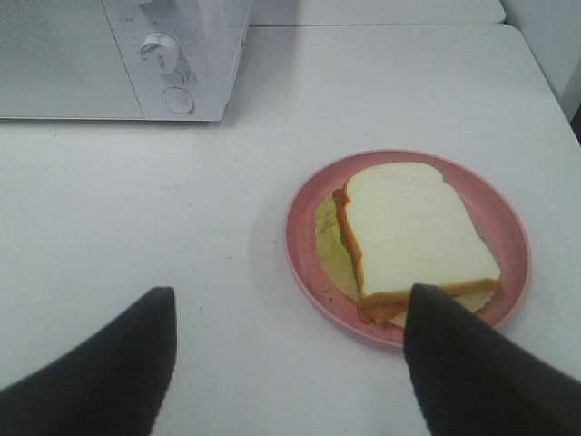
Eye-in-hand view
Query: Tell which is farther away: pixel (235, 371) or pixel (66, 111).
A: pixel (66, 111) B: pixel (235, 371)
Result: A
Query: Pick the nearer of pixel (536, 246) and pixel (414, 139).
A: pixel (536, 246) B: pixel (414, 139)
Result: A
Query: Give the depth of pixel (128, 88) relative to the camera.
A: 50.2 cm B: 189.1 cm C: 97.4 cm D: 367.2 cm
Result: A
